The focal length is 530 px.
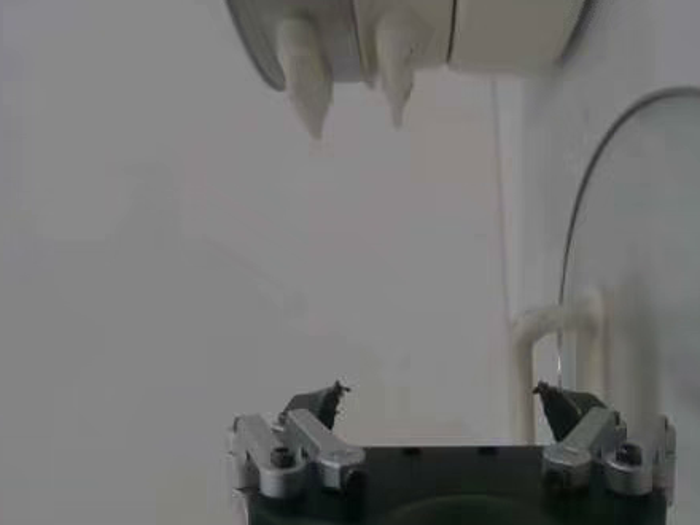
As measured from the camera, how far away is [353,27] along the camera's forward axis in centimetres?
31.8

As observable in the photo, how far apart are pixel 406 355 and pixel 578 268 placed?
279mm

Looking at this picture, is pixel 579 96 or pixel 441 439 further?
pixel 441 439

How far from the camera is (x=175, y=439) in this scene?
0.616m

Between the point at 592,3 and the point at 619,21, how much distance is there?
51 millimetres

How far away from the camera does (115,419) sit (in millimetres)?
619

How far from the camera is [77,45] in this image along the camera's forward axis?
0.662 m

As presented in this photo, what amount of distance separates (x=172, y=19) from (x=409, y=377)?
0.517m

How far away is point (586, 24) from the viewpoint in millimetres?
338

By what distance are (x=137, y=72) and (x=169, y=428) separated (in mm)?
419

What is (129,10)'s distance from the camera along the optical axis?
2.199 feet

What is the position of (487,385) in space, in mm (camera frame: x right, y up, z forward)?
(164, -146, 603)

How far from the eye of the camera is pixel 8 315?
63.1 centimetres

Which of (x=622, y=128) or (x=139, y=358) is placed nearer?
(x=622, y=128)

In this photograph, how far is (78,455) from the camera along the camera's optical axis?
0.617 metres

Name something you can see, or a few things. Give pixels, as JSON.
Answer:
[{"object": "handle", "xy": [524, 369]}]

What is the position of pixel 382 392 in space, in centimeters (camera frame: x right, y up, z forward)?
(4.0, -15.1, 60.9)
